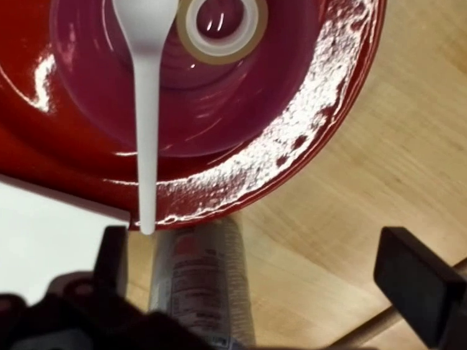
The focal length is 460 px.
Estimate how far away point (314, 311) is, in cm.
38.2
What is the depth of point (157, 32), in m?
0.227
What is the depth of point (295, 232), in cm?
33.1
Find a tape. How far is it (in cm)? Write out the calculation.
Location: (219, 51)
Opposite edges: (176, 16), (267, 16)
Span in the image = 267 - 176 = 91 px
Real span ≈ 4.5 cm
Distance = focal length * real span / span in the image = 460 * 4.5 / 91 = 22.7 cm
